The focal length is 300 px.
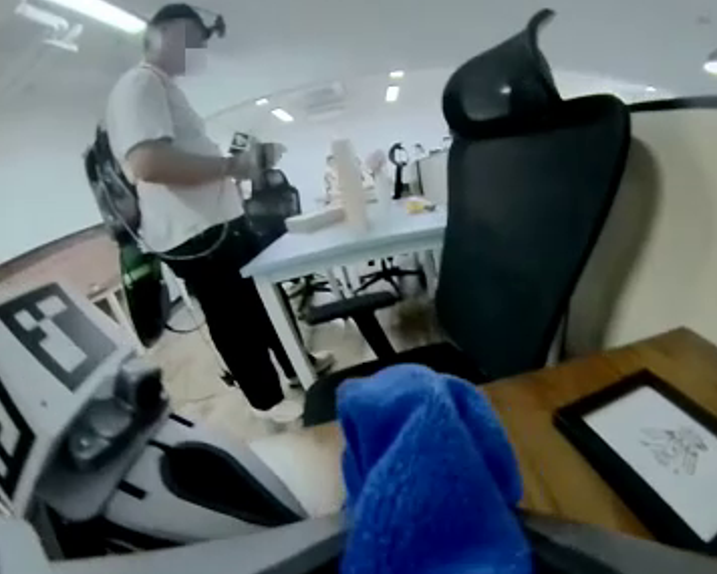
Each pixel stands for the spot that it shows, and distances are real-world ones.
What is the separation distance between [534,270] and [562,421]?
29.7 cm

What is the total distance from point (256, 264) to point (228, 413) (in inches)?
45.17

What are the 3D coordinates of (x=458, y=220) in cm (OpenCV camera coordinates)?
(22.9, -16.4, 70.2)

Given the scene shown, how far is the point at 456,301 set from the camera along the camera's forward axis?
70.7cm

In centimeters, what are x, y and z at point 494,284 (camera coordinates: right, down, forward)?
(25.2, -1.0, 53.7)

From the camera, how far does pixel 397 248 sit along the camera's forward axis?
3.296ft

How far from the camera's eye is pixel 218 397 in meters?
1.955

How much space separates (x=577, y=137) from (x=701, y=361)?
31.6cm

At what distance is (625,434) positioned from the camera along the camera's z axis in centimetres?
14.4

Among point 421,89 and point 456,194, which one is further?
point 421,89

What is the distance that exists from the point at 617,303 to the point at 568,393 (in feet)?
0.898

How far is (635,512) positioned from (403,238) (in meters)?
0.936

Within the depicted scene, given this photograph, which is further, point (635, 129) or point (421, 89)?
point (421, 89)

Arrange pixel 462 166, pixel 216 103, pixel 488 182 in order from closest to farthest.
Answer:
pixel 488 182, pixel 462 166, pixel 216 103

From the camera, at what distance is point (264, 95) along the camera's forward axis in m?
3.651

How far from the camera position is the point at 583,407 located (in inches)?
7.05

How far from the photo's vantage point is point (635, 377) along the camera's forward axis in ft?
0.606

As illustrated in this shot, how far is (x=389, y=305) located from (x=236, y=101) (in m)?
3.998

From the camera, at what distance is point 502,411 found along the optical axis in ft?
0.728

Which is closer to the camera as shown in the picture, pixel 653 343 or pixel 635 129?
pixel 653 343

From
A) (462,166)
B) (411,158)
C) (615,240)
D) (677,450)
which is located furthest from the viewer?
(411,158)

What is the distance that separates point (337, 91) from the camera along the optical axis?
381.7 centimetres

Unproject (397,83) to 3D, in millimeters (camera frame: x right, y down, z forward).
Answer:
(371, -2628, 3709)
